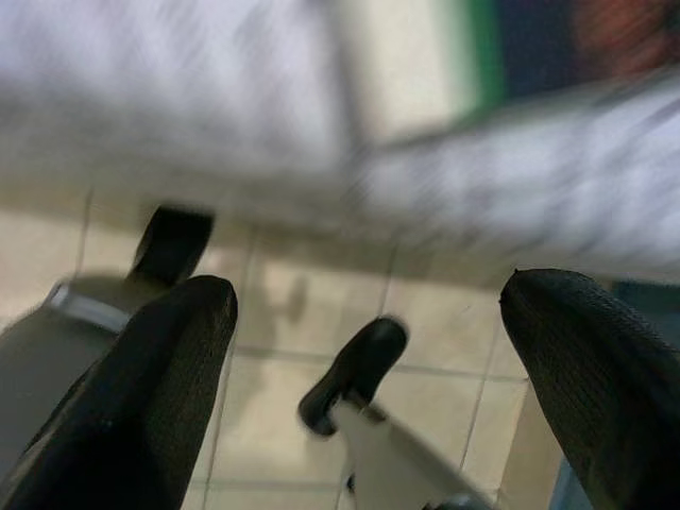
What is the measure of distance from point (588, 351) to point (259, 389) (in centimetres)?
59.7

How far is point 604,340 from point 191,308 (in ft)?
0.232

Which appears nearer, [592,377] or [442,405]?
[592,377]

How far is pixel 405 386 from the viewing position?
2.196 ft

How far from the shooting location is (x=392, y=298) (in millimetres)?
637

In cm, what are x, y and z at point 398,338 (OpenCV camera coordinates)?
(7.7, 12.5, 64.4)

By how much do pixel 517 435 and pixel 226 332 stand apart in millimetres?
739

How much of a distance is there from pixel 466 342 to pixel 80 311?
57.6cm

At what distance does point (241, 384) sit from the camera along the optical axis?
608mm

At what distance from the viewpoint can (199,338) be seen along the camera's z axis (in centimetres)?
7.8

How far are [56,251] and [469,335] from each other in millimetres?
584

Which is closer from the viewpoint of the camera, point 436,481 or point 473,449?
point 436,481

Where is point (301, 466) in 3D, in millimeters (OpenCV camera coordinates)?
(-70, 322, 649)

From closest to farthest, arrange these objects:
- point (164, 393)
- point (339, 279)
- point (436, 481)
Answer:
point (164, 393) → point (436, 481) → point (339, 279)

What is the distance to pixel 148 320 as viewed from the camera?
73 mm

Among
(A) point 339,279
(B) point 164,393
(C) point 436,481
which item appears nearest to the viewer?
(B) point 164,393

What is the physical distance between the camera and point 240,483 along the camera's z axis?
0.631 m

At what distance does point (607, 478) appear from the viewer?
0.214 ft

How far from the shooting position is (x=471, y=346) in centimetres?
68.3

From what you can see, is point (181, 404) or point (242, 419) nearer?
point (181, 404)

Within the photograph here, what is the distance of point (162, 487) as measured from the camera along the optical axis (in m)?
0.064

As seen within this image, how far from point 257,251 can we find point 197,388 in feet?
1.671

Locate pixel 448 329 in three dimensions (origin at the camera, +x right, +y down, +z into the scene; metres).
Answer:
(0.158, 0.116, 0.667)
